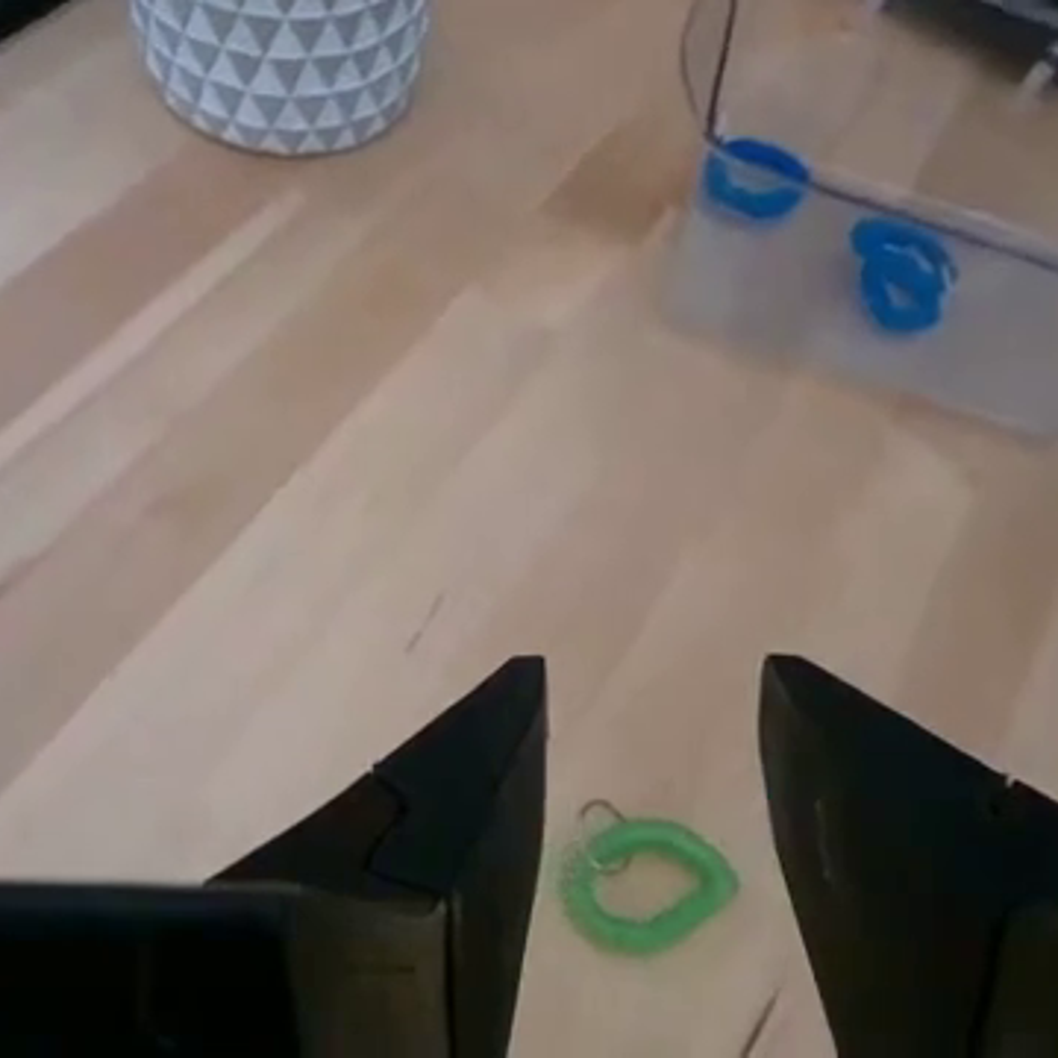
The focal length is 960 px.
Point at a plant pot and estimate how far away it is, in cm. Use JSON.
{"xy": [286, 74], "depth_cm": 39.1}
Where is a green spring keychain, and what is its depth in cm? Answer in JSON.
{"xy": [627, 839], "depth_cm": 31.8}
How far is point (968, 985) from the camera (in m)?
0.06
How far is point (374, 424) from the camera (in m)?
0.38
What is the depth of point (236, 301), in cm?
38.9
